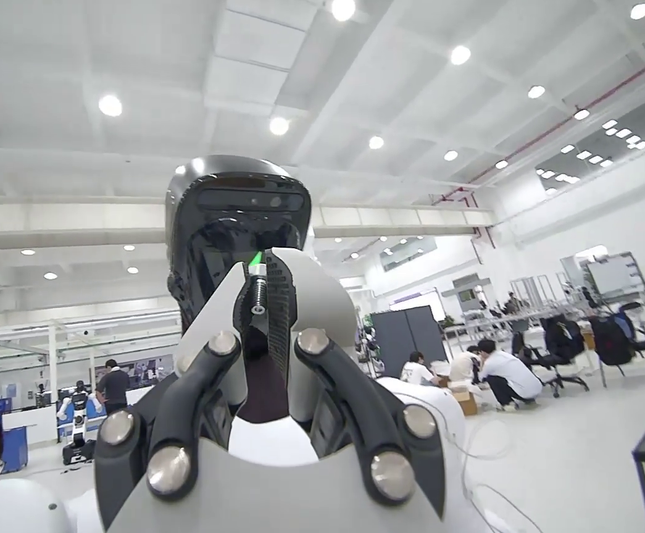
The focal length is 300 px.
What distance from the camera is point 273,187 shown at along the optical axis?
0.293m

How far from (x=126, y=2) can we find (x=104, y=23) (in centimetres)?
34.8

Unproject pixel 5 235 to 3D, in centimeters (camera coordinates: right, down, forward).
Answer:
(-489.2, -48.4, 385.5)

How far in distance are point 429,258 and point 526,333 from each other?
3421 millimetres

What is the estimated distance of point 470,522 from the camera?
0.437 m

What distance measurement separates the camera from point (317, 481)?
5.6cm

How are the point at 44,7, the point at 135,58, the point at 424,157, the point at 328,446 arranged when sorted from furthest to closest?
1. the point at 424,157
2. the point at 135,58
3. the point at 44,7
4. the point at 328,446

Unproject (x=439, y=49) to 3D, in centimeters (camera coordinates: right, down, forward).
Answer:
(154.9, -288.8, 404.7)

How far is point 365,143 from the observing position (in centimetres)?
543.3

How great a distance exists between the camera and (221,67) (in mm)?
3590

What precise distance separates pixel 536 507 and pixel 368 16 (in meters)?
4.845

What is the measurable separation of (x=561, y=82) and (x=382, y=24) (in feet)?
11.741

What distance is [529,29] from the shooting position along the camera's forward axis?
4.051 metres

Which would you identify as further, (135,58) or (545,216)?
(545,216)

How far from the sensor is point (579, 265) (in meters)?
5.481

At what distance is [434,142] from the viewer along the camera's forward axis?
19.216ft

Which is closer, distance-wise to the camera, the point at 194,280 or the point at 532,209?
the point at 194,280
